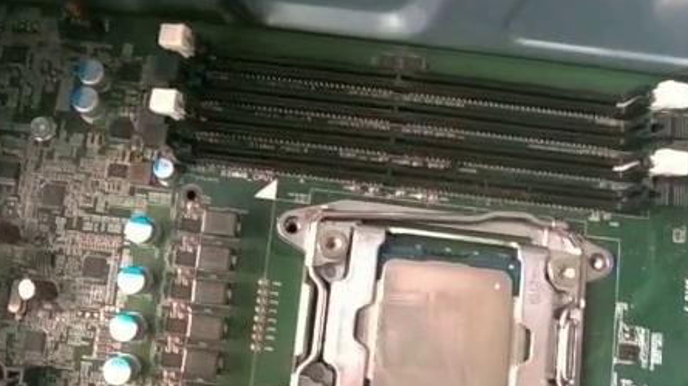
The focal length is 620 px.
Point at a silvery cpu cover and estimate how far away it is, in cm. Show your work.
Position in the image: (337, 312)
Edge pixels: (298, 330), (580, 354)
Size in pixels = sqrt((580 - 298)^2 + (354 - 330)^2) = 283 px
True size ≈ 8.2 cm
Distance from the camera = focal length * true size / size in pixels = 620 * 8.2 / 283 = 18.0 cm
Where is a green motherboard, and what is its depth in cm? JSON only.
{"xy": [73, 295], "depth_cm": 18.5}
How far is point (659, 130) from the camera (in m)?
0.177
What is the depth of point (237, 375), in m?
0.182
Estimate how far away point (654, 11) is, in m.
0.165
